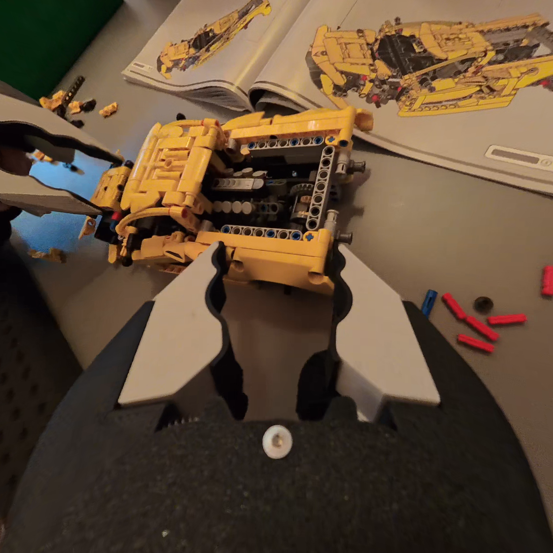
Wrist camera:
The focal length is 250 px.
Question: Estimate depth: point (128, 376). A rough figure will do.
Answer: Roughly 7 cm.

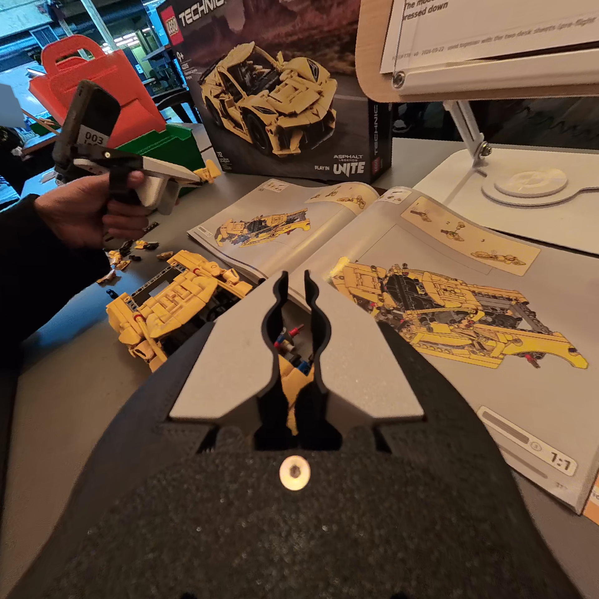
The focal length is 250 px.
Question: Estimate depth: the small yellow lego sub-assembly @ (209, 173). A rough figure will do.
Answer: Roughly 32 cm.

